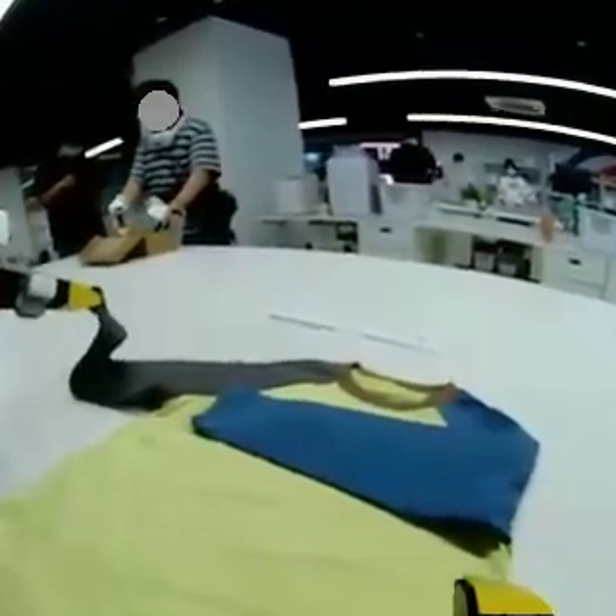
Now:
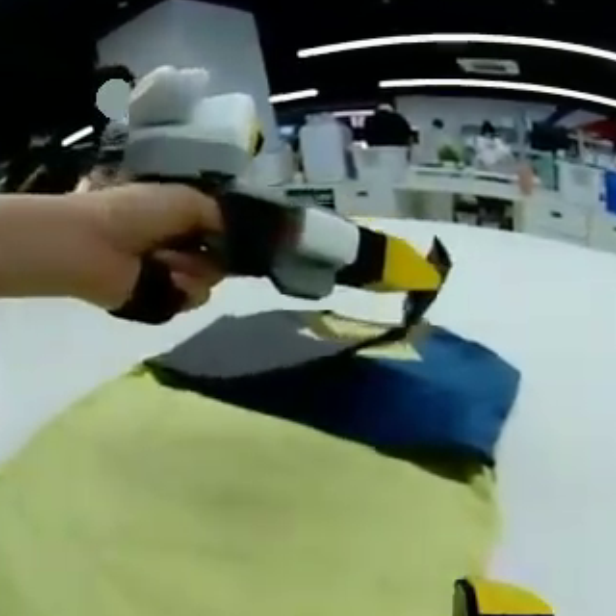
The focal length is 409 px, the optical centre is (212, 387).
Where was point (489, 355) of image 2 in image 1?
[511, 424]
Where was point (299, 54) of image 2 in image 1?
[330, 83]
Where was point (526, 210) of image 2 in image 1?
[545, 257]
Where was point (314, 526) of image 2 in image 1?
[333, 590]
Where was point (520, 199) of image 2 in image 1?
[541, 244]
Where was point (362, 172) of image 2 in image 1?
[387, 207]
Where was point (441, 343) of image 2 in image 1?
[465, 408]
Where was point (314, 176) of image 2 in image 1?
[339, 208]
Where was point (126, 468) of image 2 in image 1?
[149, 515]
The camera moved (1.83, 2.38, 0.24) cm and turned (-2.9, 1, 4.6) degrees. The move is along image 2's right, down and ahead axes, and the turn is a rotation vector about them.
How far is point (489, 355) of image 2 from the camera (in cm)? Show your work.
In image 1: (511, 424)
Lens distortion: too large to triangulate
Depth ~ 31.2 cm
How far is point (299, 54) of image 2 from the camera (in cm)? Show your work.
In image 1: (330, 83)
Lens distortion: too large to triangulate
Depth ~ 385.6 cm
